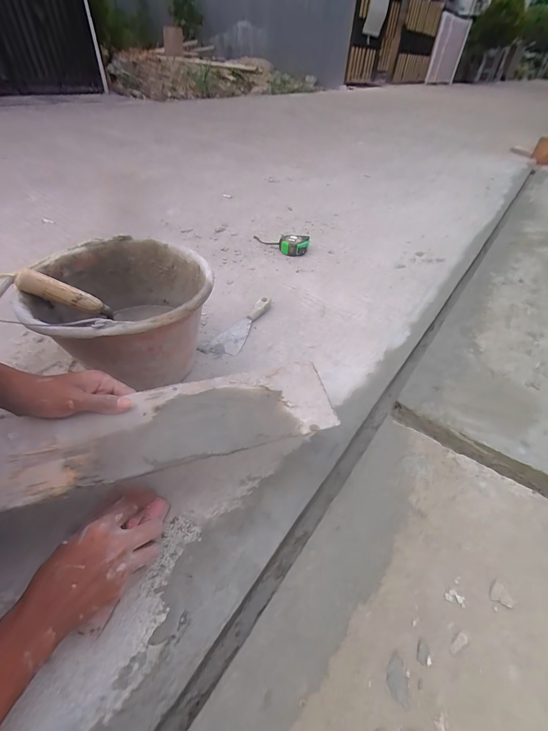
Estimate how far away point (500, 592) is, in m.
0.373
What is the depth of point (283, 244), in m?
1.027
